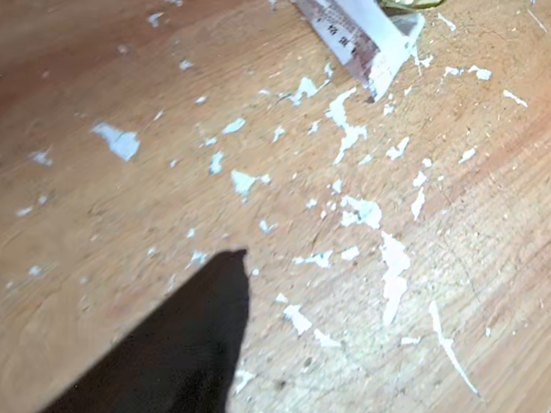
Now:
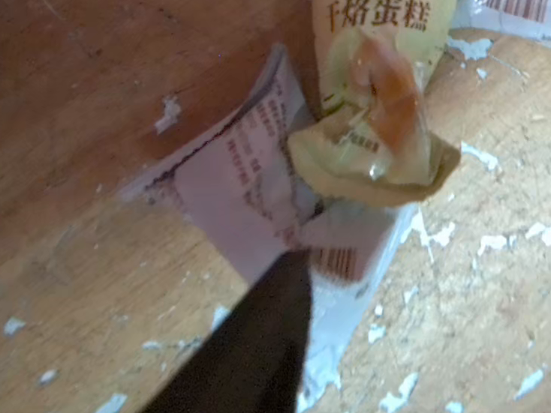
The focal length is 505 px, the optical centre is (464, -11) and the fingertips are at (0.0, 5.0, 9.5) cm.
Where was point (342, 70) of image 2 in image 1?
out of view
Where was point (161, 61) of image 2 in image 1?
out of view
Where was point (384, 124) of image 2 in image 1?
out of view
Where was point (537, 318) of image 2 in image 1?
[472, 119]
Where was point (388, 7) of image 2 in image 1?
out of view
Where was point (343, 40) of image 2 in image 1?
out of view
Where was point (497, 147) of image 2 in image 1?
[455, 19]
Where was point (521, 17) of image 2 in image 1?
out of view
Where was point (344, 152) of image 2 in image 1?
out of view
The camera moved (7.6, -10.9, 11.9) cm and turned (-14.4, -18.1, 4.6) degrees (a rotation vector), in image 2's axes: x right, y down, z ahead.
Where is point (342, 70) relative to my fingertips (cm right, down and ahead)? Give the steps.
In image 1: out of view, so can't triangulate
Depth ≈ 14.0 cm
Right of the camera = (x − centre x) × depth ÷ focal length = (342 − 464) × 14.0 ÷ 505 = -3.4 cm
Down from the camera = (y − centre y) × depth ÷ focal length = (70 − (-11)) × 14.0 ÷ 505 = 2.2 cm
From the fingertips = (right, down, depth) − fingertips = (-3.4, 2.2, 14.0) − (0.0, 5.0, 9.5) = (-3.4, -2.8, 4.5) cm
If I closed now, would that point be between the fingertips? no
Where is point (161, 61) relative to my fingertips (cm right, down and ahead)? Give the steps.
In image 1: out of view, so can't triangulate
Depth ≈ 14.5 cm
Right of the camera ≈ -8.7 cm
Down from the camera ≈ 1.9 cm
From the fingertips = (right, down, depth) − fingertips = (-8.7, 1.9, 14.5) − (0.0, 5.0, 9.5) = (-8.7, -3.1, 5.0) cm
If I closed now, would that point be between the fingertips? no
